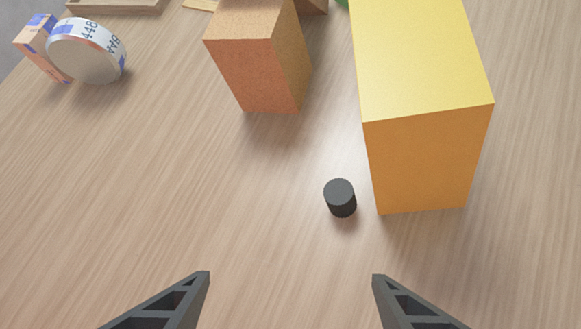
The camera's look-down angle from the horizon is 56°.
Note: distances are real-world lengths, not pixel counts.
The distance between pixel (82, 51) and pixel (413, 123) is 40cm.
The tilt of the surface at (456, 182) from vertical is 0°.
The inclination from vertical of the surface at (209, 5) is 90°.
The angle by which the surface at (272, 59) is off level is 90°.
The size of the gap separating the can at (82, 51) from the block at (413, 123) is 28cm.
